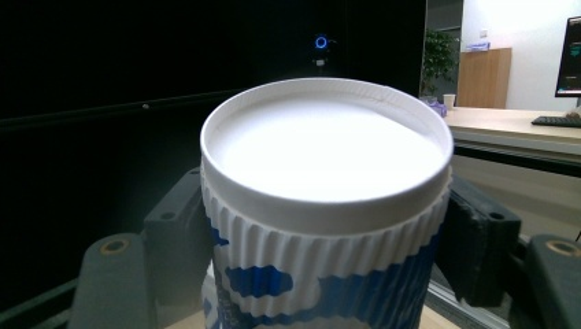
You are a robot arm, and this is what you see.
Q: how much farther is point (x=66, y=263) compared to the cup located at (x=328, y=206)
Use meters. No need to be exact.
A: Approximately 1.1 meters.
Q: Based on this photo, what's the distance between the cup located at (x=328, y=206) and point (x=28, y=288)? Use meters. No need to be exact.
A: Approximately 1.5 meters.
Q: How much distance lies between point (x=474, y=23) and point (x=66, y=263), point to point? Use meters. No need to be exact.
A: Approximately 6.1 meters.
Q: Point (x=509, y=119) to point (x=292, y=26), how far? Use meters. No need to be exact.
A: Approximately 1.3 meters.
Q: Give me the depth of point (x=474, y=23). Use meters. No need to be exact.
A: Approximately 4.9 meters.
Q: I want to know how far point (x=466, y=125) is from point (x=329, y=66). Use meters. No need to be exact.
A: Approximately 0.8 meters.
